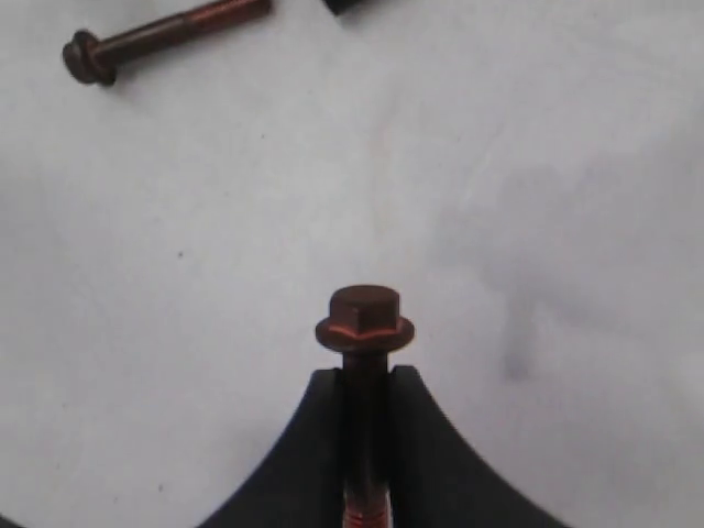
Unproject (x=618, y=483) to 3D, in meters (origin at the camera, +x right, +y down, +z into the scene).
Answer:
(0.096, 0.089, 0.202)

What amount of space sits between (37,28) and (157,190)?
2.78 inches

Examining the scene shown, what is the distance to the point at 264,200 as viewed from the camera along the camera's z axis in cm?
19.8

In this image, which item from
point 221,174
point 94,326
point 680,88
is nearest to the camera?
point 680,88

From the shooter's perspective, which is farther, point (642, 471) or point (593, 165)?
point (642, 471)

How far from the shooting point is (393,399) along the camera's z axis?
101 millimetres

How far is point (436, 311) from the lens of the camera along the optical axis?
19.8 centimetres

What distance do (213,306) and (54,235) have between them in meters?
0.069

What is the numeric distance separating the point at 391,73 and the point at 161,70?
82 millimetres

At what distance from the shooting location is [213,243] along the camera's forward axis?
8.09 inches

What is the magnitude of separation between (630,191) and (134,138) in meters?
0.174

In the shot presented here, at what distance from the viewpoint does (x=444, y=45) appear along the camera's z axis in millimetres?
176

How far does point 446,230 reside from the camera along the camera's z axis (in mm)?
191

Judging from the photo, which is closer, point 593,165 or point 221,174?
point 593,165

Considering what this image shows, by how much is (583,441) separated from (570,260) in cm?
6.9

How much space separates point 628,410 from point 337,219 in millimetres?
125

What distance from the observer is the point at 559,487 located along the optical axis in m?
0.206

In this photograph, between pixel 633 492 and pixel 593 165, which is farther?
pixel 633 492

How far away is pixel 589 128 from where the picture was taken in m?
0.176

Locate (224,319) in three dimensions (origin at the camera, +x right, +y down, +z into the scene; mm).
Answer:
(-52, 30, 212)

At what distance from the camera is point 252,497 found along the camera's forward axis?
0.074 metres

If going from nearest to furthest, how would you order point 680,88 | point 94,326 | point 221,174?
point 680,88, point 221,174, point 94,326

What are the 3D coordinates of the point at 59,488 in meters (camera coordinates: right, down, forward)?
(-0.133, 0.110, 0.243)
